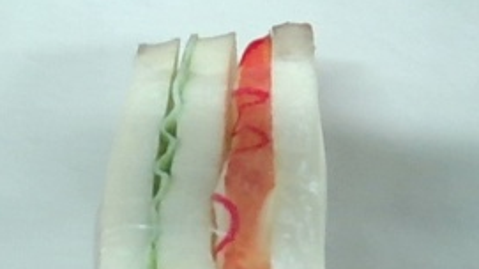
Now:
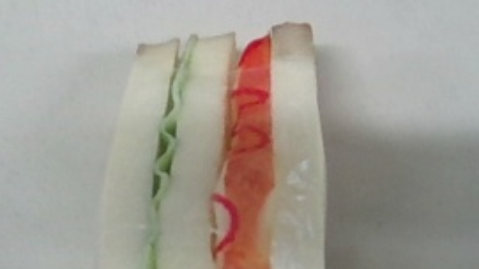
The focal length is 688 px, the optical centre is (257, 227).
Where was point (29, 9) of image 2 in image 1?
hidden
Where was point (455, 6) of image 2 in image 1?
out of view
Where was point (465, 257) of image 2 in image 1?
out of view
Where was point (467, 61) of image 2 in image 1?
out of view
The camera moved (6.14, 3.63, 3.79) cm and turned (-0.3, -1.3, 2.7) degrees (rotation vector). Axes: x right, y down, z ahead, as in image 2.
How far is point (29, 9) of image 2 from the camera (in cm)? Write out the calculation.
Same point in image 1: hidden, so can't triangulate
Depth ≈ 20.8 cm
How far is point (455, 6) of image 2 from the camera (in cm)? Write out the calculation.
Same point in image 1: out of view, so can't triangulate
Depth ≈ 20.4 cm
